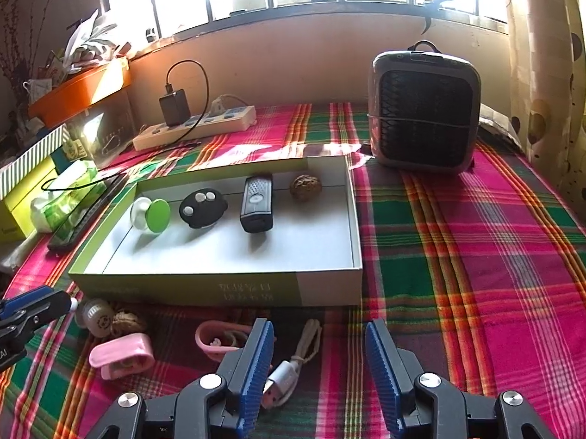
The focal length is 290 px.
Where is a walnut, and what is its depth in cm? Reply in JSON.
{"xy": [305, 185], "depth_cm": 25.2}
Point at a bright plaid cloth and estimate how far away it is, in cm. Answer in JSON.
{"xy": [480, 268], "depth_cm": 19.7}
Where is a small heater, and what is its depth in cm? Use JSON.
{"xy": [424, 111], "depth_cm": 24.2}
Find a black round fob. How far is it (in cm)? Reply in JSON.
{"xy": [202, 209], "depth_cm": 25.0}
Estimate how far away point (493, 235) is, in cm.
22.1
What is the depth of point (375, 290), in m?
0.193
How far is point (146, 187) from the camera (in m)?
0.282
